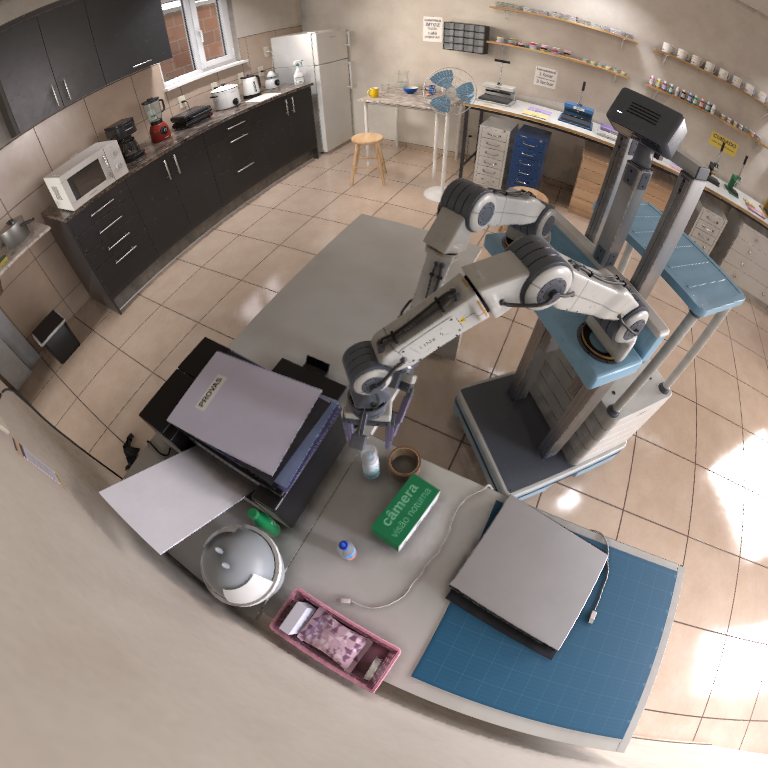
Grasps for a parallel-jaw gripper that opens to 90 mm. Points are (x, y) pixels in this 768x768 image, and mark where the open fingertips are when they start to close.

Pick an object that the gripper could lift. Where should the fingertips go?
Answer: [[335, 557], [353, 536]]

